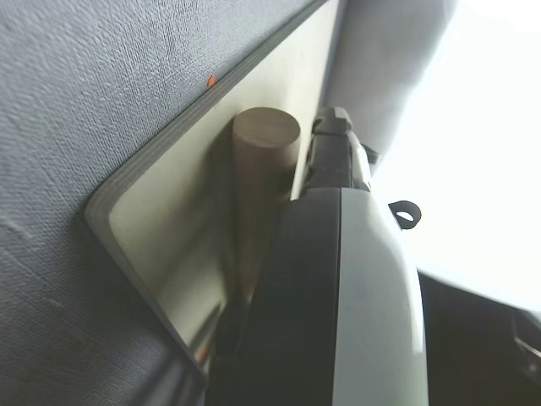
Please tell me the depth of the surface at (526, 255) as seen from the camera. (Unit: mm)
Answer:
About 461 millimeters
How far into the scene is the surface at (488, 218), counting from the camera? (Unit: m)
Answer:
About 0.428 meters
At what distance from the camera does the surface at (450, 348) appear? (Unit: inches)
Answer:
About 20.8 inches
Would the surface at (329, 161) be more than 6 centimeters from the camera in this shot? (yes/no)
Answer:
Yes
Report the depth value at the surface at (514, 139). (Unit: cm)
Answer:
About 33.2 centimeters
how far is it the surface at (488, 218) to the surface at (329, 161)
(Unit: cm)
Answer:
About 45.3 centimeters
